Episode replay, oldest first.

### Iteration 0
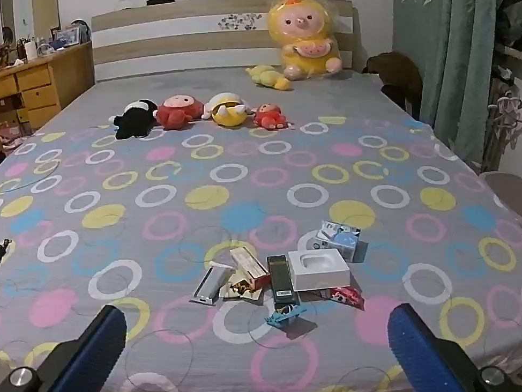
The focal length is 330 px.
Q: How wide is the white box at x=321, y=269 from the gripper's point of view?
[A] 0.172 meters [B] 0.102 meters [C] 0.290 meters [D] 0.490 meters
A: [B]
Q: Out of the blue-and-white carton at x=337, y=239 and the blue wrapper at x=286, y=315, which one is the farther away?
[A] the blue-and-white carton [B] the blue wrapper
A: [A]

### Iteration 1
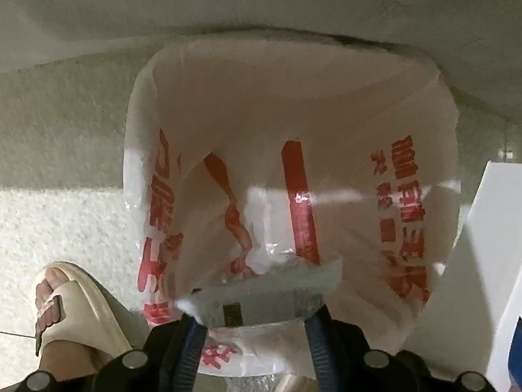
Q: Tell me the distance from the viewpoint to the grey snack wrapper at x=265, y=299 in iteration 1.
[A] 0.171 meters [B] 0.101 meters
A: [B]
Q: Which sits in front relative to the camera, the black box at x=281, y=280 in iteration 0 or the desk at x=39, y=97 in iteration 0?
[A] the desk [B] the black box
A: [B]
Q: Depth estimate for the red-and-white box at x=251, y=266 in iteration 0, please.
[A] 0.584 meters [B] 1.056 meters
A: [A]
